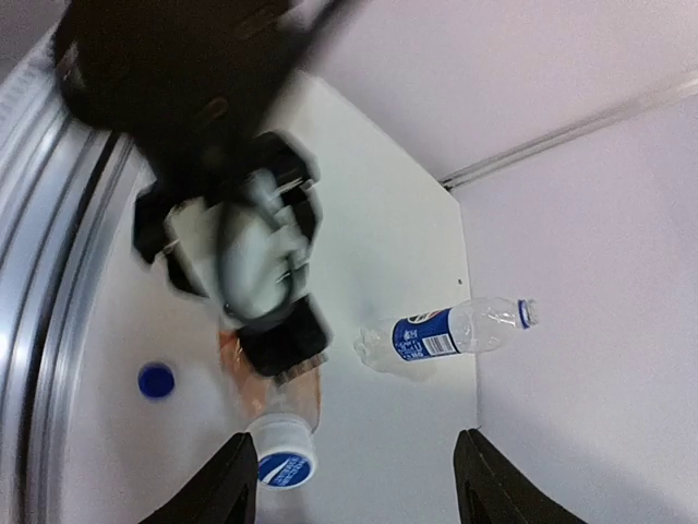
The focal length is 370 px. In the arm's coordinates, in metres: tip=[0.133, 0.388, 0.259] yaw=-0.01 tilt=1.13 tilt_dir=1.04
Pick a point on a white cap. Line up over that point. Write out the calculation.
White cap: at (281, 436)
Spot straight below the gripper: (131, 425)
Gap right in the picture ~ 0.017 m
Gap up in the picture ~ 0.004 m
Picture right, in the arm's axes = (cos(yaw), sin(yaw)) = (cos(-0.01), sin(-0.01)) = (1.000, -0.010)
Picture up, in the arm's axes = (-sin(yaw), cos(yaw)) = (0.010, 1.000)
Move = gap right * picture right + gap up * picture up = 0.017 * (1.000, -0.010) + 0.004 * (0.010, 1.000) = (0.017, 0.004) m
Goal = tip + move = (0.133, 0.388) + (0.017, 0.004) = (0.150, 0.392) m
Length of the move = sqrt(0.017**2 + 0.004**2) = 0.017 m
Already lined up (within 0.02 m)? 0.017 < 0.02, so yes
